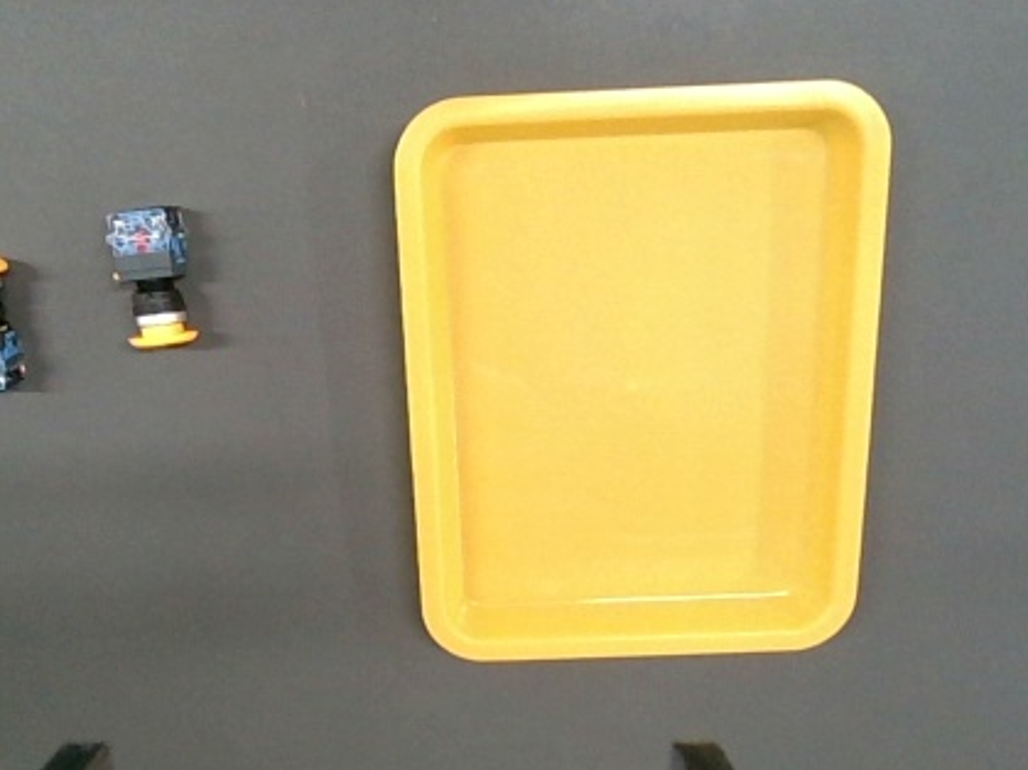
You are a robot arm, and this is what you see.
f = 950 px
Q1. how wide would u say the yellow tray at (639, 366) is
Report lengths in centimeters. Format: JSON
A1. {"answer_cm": 26.7}

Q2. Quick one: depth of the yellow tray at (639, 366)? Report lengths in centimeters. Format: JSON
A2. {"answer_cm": 56.5}

